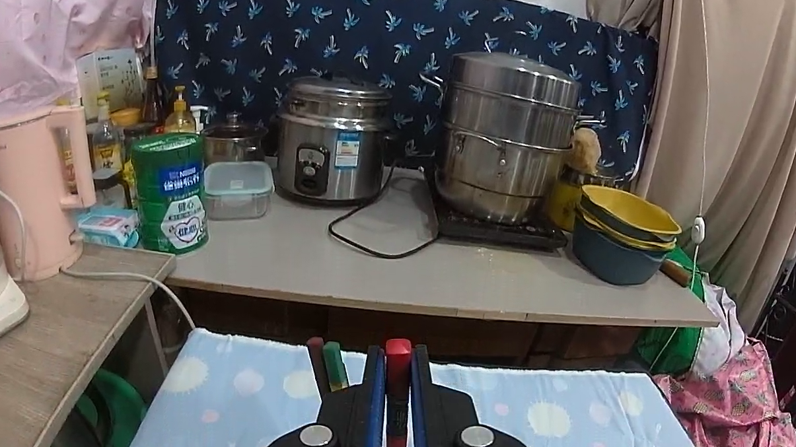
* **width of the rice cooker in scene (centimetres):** 22.2
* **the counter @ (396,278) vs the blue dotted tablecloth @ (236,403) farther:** counter
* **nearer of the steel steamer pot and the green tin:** green tin
